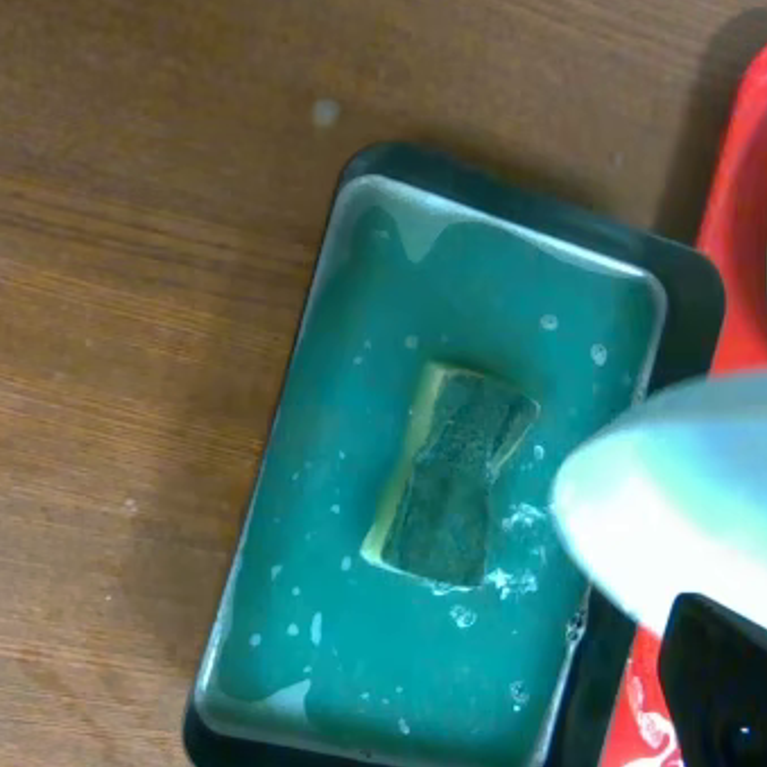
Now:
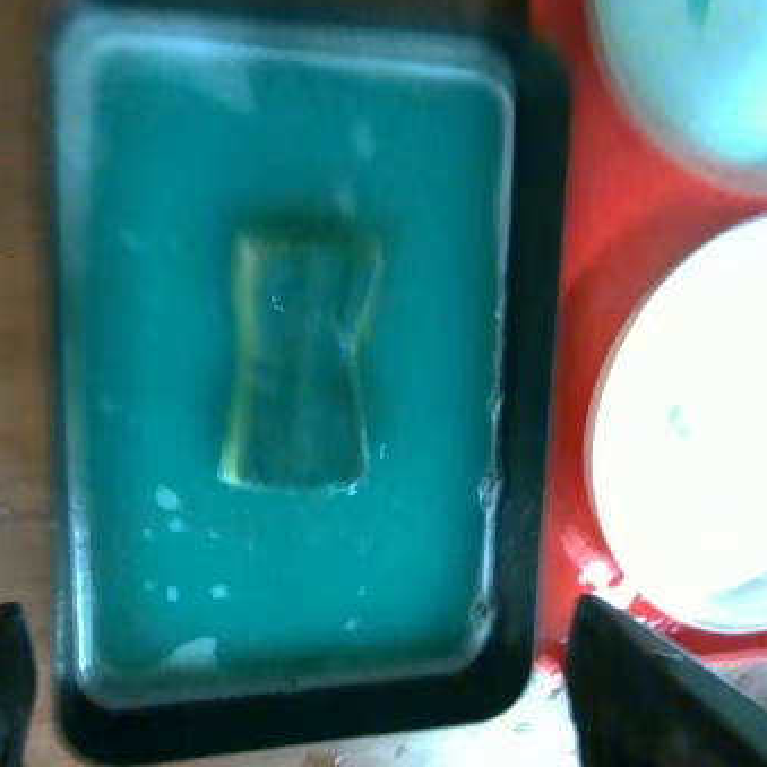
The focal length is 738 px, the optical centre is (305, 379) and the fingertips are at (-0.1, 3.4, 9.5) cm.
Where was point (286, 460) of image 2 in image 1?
[425, 552]
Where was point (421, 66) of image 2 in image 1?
[601, 258]
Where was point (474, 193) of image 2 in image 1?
[619, 371]
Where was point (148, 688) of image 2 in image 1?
[243, 720]
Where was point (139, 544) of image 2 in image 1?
[279, 590]
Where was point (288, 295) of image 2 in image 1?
[462, 414]
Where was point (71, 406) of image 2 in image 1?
[266, 460]
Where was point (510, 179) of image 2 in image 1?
[650, 369]
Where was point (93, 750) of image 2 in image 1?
[197, 760]
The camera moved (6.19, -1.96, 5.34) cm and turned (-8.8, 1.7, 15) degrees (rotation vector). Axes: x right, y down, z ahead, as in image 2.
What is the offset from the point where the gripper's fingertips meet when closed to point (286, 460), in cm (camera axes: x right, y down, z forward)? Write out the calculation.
Match in image 1: (425, 552)
Lens distortion: small
With the camera's turn undone = (425, 552) rotated by (8.8, -1.7, -15) degrees = (426, 404)
Shift in x = 426 - 286 = 140 px
Pixels from centre = 426 - 305 = 121 px
Depth = (focal length * move right - pixels from centre * move ahead) / shift = (738 * 6.19 - 121 * 5.34) / 140 = (4568.22 - 646.14) / 140 = 3922.08 / 140 = 28.0 cm
Right of the camera = (x - centre x) * depth / focal length = (286 - 305) * 28.0 / 738 = -0.7 cm
Down from the camera = (y - centre y) * depth / focal length = (460 - 379) * 28.0 / 738 = 3.1 cm
From the fingertips = (right, down, depth) - fingertips = (-0.7, 3.1, 28.0) - (-0.1, 3.4, 9.5) = (-0.6, -0.3, 18.5) cm
Would the fingertips close on that exact spot? no
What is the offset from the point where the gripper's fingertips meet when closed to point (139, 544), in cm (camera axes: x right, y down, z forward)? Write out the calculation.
Match in image 1: (279, 590)
Lens distortion: small
With the camera's turn undone = (279, 590) rotated by (8.8, -1.7, -15) degrees = (298, 475)
Shift in x = 298 - 139 = 159 px
Pixels from centre = 298 - 305 = -7 px
Depth = (focal length * move right - pixels from centre * move ahead) / shift = (738 * 6.19 - (-7) * 5.34) / 159 = (4568.22 - (-37.38)) / 159 = 4605.6 / 159 = 29.0 cm
Right of the camera = (x - centre x) * depth / focal length = (139 - 305) * 29.0 / 738 = -6.5 cm
Down from the camera = (y - centre y) * depth / focal length = (544 - 379) * 29.0 / 738 = 6.5 cm
From the fingertips = (right, down, depth) - fingertips = (-6.5, 6.5, 29.0) - (-0.1, 3.4, 9.5) = (-6.4, 3.1, 19.5) cm
Would the fingertips close on that exact spot? no
